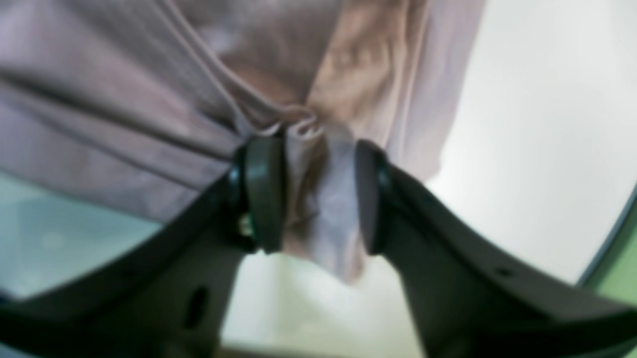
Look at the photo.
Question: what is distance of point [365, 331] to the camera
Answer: Depth: 0.148 metres.

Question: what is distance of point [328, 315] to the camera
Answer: Depth: 0.142 metres.

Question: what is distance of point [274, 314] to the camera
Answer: Depth: 0.138 metres.

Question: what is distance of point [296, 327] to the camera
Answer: Depth: 0.142 metres.

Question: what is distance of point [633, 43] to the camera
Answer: Depth: 0.136 metres.

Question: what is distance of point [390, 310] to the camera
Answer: Depth: 0.149 metres.

